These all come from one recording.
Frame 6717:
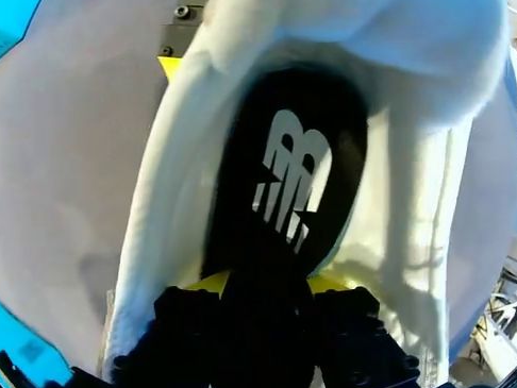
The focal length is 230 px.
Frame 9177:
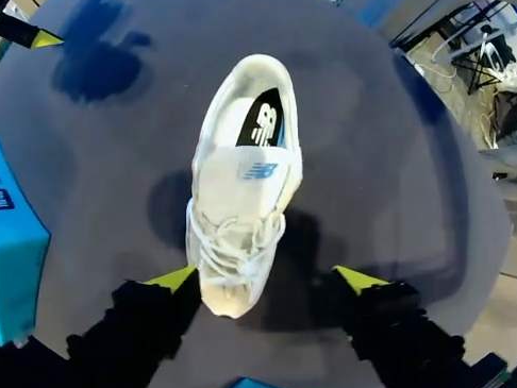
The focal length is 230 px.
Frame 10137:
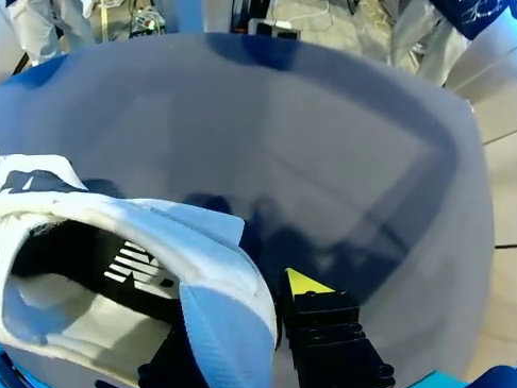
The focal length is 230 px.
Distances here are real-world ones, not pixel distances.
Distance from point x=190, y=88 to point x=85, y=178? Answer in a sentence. It's about 0.185 metres.
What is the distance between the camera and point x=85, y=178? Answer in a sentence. I'd estimate 0.228 metres.
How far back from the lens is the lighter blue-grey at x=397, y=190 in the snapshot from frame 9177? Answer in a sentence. The depth is 0.306 metres.
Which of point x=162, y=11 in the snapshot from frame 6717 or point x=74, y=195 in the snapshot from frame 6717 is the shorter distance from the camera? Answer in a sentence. It's point x=162, y=11 in the snapshot from frame 6717.
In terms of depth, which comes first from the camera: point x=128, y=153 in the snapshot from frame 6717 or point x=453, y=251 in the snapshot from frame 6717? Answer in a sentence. It looks like point x=128, y=153 in the snapshot from frame 6717 is nearer.
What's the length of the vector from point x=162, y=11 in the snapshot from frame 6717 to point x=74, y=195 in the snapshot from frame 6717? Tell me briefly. Around 0.147 metres, point to point.
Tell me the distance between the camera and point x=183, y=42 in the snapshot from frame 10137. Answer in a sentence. That's 0.277 metres.
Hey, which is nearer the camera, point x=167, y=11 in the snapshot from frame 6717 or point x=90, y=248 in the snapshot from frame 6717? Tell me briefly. Looks like point x=167, y=11 in the snapshot from frame 6717.
